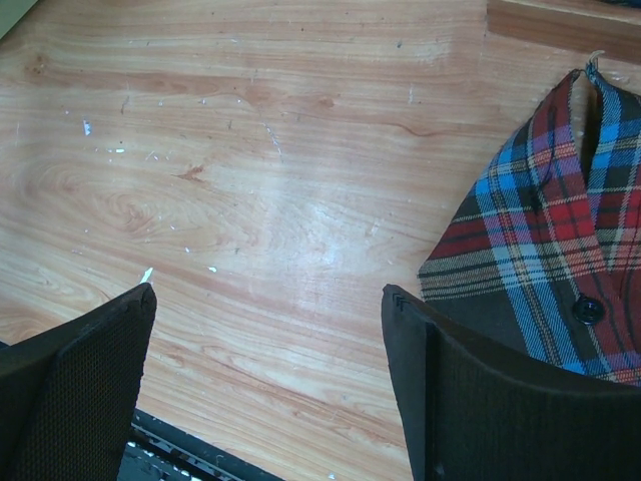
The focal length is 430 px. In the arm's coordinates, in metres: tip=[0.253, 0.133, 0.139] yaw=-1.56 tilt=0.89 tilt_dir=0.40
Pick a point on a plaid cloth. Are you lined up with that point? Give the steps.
Plaid cloth: at (607, 231)
Spot straight below the gripper: (367, 257)
Gap right in the picture ≈ 0.118 m
Gap up in the picture ≈ 0.020 m
Picture right, in the arm's axes = (cos(yaw), sin(yaw)) = (cos(-1.56), sin(-1.56)) = (0.011, -1.000)
Picture up, in the arm's axes = (-sin(yaw), cos(yaw)) = (1.000, 0.011)
Move = gap right × picture right + gap up × picture up = 0.118 × (0.011, -1.000) + 0.020 × (1.000, 0.011) = (0.021, -0.118) m
New position = tip + move = (0.253, 0.133) + (0.021, -0.118) = (0.274, 0.015) m
Distance to move = √(0.021² + (-0.118)²) = 0.120 m
Lined up (within 0.02 m)? 0.120 ≥ 0.02, so no
